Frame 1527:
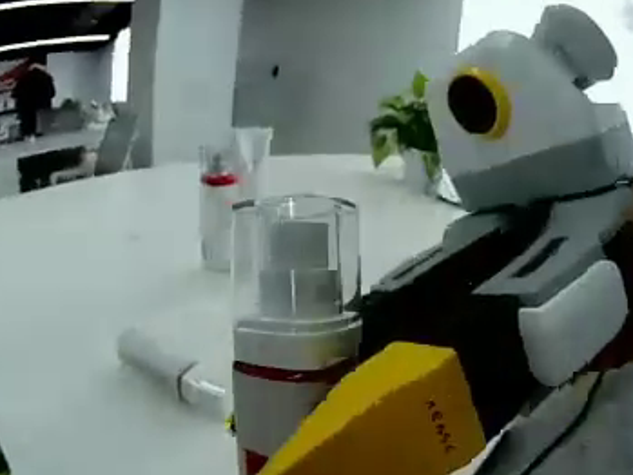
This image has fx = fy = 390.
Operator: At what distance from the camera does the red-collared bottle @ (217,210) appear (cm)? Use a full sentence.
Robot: The range from the camera to the red-collared bottle @ (217,210) is 45.1 centimetres.
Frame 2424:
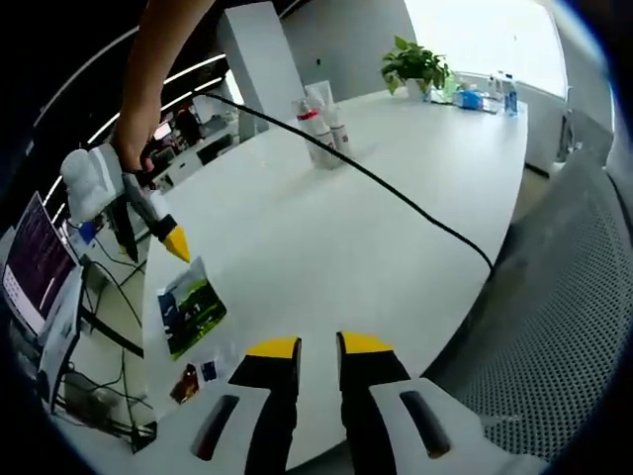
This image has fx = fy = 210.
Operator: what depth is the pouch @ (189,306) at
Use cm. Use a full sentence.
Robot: The distance from the camera to the pouch @ (189,306) comes out to 25.3 centimetres.
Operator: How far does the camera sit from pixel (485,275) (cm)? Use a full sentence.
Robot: From the viewpoint of this photo, pixel (485,275) is 17.1 centimetres away.
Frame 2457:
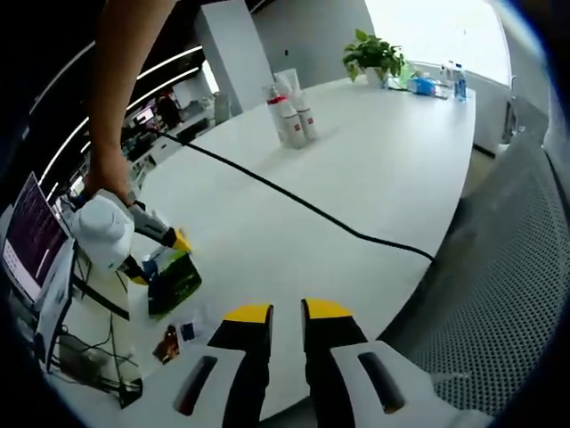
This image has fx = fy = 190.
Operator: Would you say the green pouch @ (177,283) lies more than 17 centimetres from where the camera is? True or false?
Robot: True.
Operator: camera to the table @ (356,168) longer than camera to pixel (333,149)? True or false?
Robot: False.
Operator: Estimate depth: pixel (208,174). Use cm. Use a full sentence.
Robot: From the viewpoint of this photo, pixel (208,174) is 48.2 centimetres away.
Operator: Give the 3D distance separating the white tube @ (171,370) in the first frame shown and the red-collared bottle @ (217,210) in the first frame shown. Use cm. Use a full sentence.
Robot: The segment joining the white tube @ (171,370) in the first frame shown and the red-collared bottle @ (217,210) in the first frame shown has a length of 22.5 centimetres.
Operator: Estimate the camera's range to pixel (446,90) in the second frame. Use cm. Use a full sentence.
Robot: The z-distance from the camera to pixel (446,90) in the second frame is 79.4 centimetres.
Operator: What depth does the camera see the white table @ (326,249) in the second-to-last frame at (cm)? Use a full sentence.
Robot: The white table @ (326,249) in the second-to-last frame has a depth from the camera of 27.0 centimetres.
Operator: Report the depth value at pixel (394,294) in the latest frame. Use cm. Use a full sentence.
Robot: The camera depth at pixel (394,294) in the latest frame is 15.5 centimetres.
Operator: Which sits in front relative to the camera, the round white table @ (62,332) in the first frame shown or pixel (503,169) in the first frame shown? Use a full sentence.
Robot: Comparing the round white table @ (62,332) in the first frame shown with pixel (503,169) in the first frame shown, the nearer to the camera is pixel (503,169) in the first frame shown.
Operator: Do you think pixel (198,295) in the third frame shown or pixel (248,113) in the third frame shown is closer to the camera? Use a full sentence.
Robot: Of pixel (198,295) in the third frame shown and pixel (248,113) in the third frame shown, nearest the camera position is pixel (198,295) in the third frame shown.
